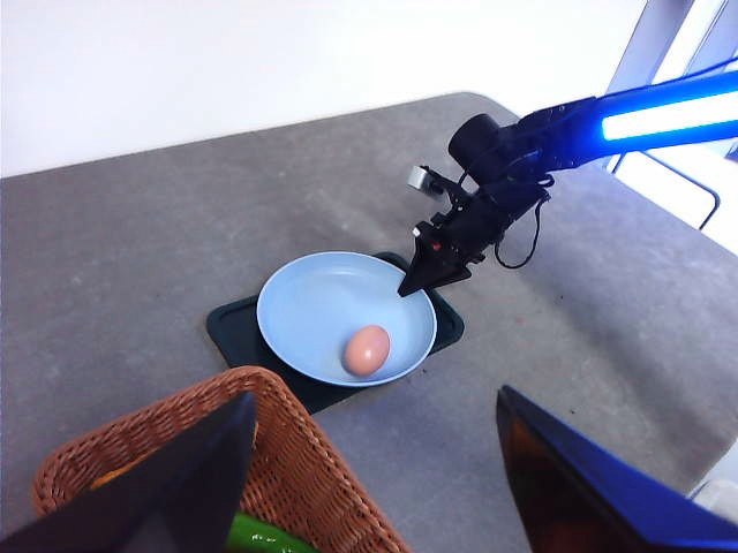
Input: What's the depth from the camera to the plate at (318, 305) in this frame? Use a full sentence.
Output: The z-distance from the camera to the plate at (318, 305) is 62.8 cm.
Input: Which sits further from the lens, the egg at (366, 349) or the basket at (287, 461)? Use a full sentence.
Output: Of the basket at (287, 461) and the egg at (366, 349), the one sitting further away is the egg.
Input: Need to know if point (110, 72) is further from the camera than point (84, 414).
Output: yes
